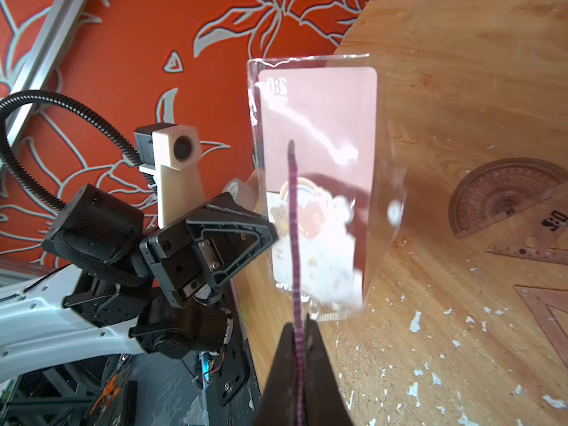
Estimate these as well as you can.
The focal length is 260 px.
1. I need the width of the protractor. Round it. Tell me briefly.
About 2 in across.
